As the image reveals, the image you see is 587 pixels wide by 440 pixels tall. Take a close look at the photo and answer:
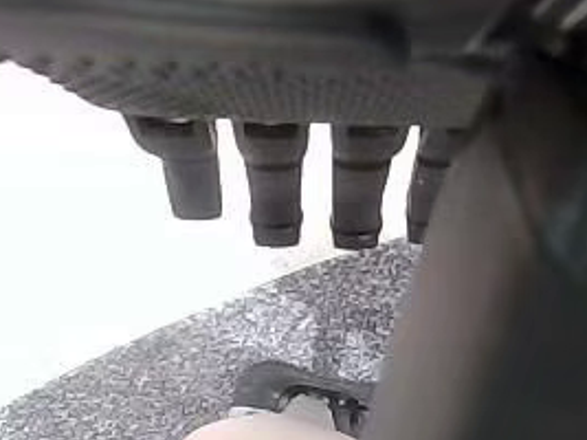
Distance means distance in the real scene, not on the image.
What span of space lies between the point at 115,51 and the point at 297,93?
0.78 inches

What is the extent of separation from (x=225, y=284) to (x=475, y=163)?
18.54 inches

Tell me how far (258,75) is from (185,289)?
46.4cm

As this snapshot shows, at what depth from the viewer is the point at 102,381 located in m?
0.512

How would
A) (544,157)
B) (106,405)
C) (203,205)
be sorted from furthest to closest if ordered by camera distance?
(106,405)
(203,205)
(544,157)

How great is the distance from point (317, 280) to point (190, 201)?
0.332 metres

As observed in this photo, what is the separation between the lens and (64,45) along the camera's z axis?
71 mm

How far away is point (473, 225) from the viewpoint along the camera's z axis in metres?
0.063

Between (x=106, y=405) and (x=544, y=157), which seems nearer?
(x=544, y=157)

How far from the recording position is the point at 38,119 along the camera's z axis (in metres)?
0.551

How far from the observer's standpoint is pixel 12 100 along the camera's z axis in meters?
0.554

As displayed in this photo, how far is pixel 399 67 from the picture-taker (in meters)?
0.064

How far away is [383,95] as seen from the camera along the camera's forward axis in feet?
0.236

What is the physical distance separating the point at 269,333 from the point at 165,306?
0.276 ft

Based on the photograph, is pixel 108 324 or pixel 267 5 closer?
pixel 267 5

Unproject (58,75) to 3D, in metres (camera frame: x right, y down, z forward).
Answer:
(-0.028, -0.016, 0.081)

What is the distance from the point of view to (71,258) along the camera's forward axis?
0.530 metres

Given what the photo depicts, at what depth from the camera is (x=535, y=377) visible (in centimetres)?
6.2

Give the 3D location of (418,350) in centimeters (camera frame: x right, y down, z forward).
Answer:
(1.3, 1.4, 7.0)

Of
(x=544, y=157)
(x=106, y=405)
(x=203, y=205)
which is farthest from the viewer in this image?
(x=106, y=405)

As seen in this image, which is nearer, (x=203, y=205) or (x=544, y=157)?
(x=544, y=157)

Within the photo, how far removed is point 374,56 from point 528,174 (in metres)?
0.018

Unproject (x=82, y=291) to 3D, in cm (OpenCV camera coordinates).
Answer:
(-16.7, 5.7, 52.5)
